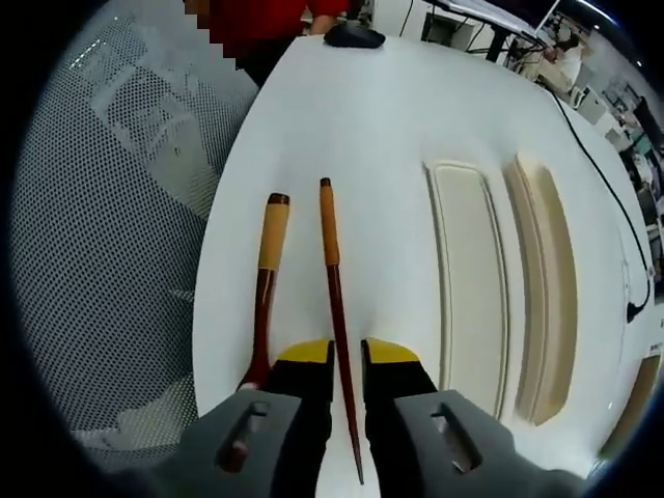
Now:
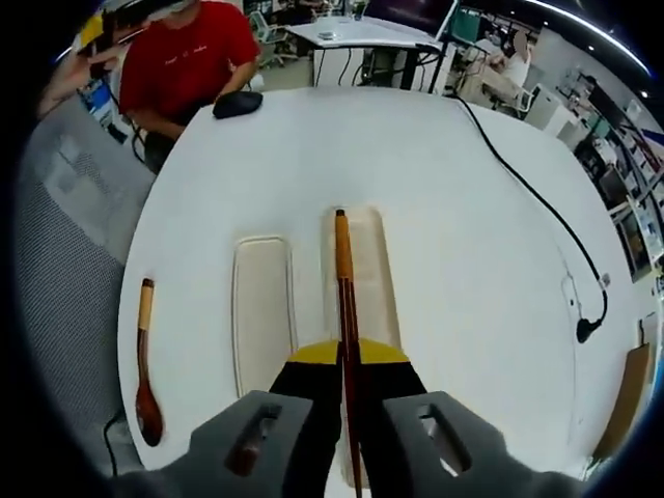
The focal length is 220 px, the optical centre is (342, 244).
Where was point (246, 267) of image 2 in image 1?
[445, 189]
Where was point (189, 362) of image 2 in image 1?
[372, 313]
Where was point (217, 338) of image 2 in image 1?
[422, 273]
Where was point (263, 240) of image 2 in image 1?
[454, 165]
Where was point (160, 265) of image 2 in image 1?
[301, 177]
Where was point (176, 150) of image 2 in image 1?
[284, 68]
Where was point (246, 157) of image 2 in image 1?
[395, 84]
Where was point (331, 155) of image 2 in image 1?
[480, 106]
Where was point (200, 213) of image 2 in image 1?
[360, 124]
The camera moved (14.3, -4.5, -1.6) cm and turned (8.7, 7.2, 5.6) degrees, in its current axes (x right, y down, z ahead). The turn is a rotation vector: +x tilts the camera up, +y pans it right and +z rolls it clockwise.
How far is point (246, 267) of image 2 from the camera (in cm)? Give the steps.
In image 1: (445, 189)
Lens distortion: too large to triangulate
Depth ≈ 18.4 cm
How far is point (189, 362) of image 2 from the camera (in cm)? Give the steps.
In image 1: (372, 313)
Lens distortion: too large to triangulate
Depth ≈ 13.8 cm
